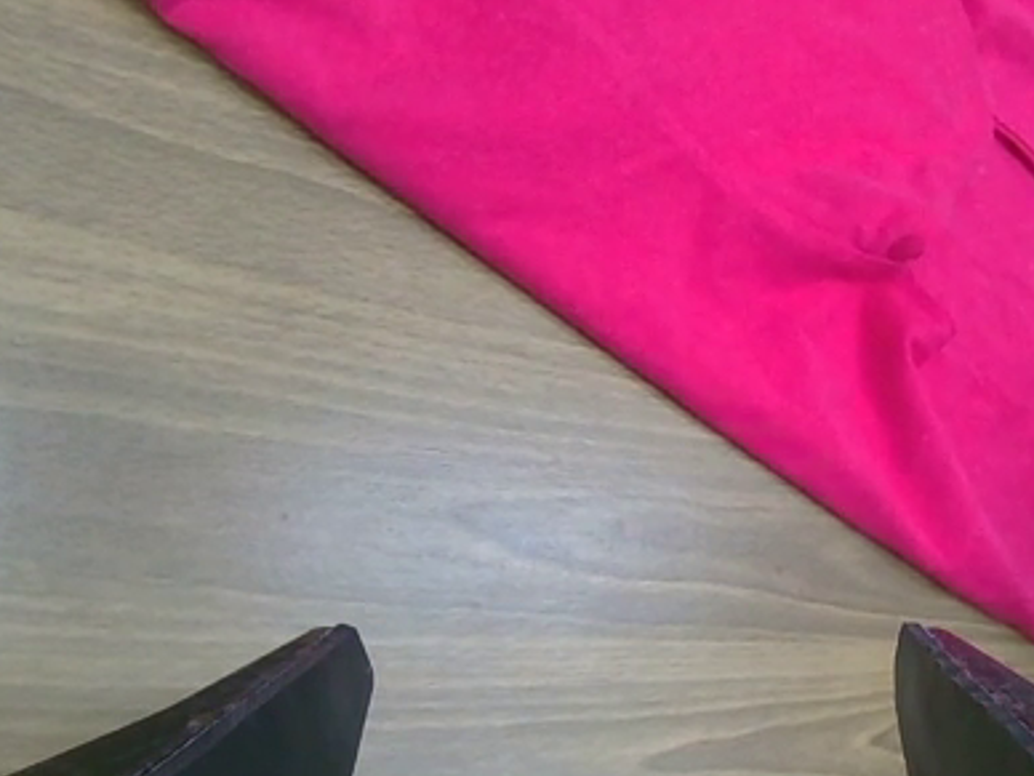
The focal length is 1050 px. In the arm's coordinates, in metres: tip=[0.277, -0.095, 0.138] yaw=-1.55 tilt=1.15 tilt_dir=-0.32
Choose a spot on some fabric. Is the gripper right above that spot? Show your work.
Fabric: at (779, 129)
Spot straight below the gripper: (328, 663)
Gap right in the picture ≈ 0.140 m
Gap up in the picture ≈ 0.178 m
Picture right, in the arm's axes = (cos(yaw), sin(yaw)) = (cos(-1.55), sin(-1.55)) = (0.021, -1.000)
Picture up, in the arm's axes = (-sin(yaw), cos(yaw)) = (1.000, 0.021)
Move = gap right · picture right + gap up · picture up = 0.140 · (0.021, -1.000) + 0.178 · (1.000, 0.021) = (0.181, -0.136) m
Goal = tip + move = (0.277, -0.095) + (0.181, -0.136) = (0.458, -0.231) m
Length of the move = √(0.181² + (-0.136)²) = 0.226 m
Lined up (within 0.02 m)? 0.226 ≥ 0.02, so no
